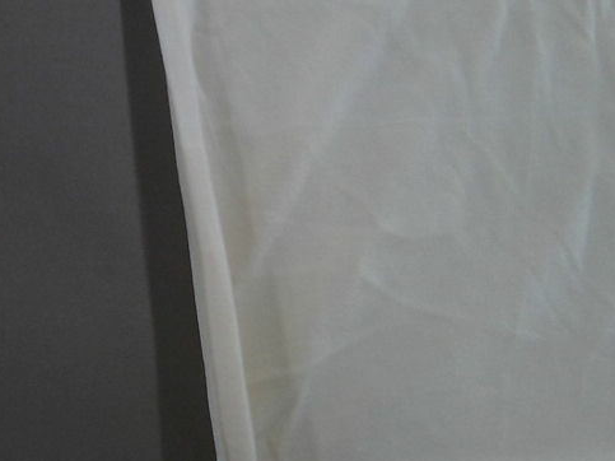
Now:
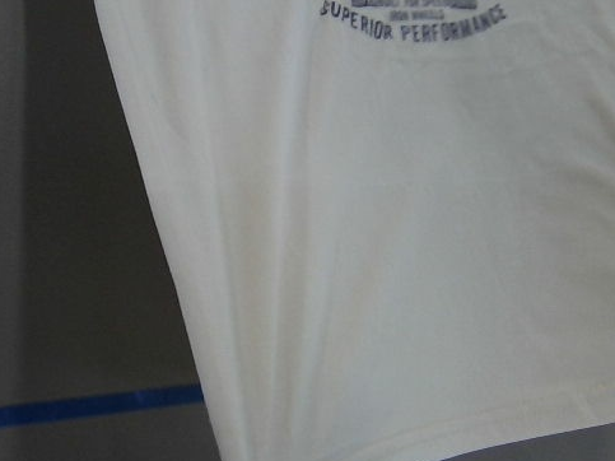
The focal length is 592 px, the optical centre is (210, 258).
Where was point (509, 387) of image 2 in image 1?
out of view
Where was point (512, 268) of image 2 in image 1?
out of view
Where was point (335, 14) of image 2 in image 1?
out of view
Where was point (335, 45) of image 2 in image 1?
out of view
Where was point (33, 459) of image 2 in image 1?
out of view
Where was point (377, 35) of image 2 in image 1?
out of view
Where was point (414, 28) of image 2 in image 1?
out of view
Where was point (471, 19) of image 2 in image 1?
out of view
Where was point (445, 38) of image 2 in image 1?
out of view
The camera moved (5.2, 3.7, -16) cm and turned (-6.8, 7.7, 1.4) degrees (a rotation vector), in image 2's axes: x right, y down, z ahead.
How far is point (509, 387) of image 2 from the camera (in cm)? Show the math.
In image 1: out of view, so can't triangulate
Depth by eye ≈ 35.4 cm
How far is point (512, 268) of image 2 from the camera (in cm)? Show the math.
In image 1: out of view, so can't triangulate
Depth by eye ≈ 35.8 cm
